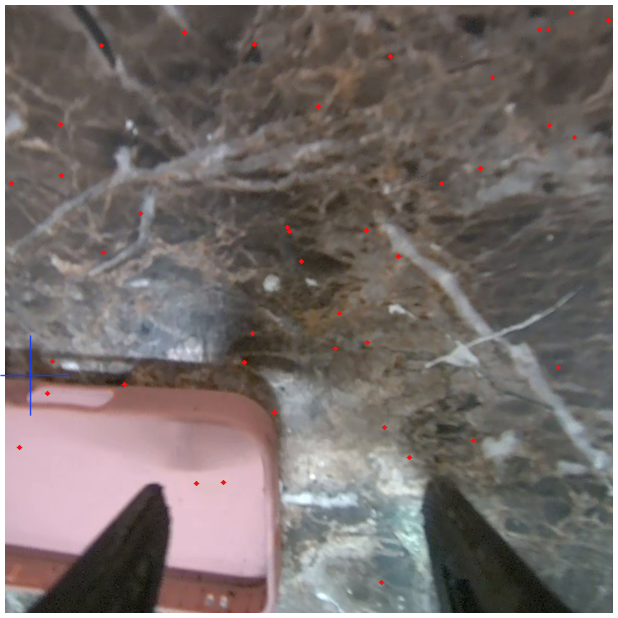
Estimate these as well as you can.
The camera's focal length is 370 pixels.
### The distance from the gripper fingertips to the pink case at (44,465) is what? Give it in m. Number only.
0.079

